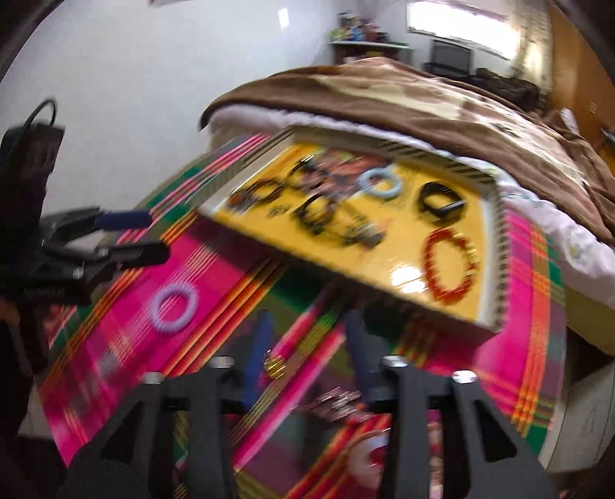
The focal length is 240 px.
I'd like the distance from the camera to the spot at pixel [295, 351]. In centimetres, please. Roughly 16.8 centimetres
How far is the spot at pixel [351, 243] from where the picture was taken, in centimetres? Roughly 22.0 centimetres
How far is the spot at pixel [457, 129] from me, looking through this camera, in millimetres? Roughly 502 millimetres
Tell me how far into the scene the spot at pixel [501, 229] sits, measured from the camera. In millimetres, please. Roughly 185 millimetres
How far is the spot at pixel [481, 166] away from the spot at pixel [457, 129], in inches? Roughly 8.6 inches
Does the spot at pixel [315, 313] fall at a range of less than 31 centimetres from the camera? Yes
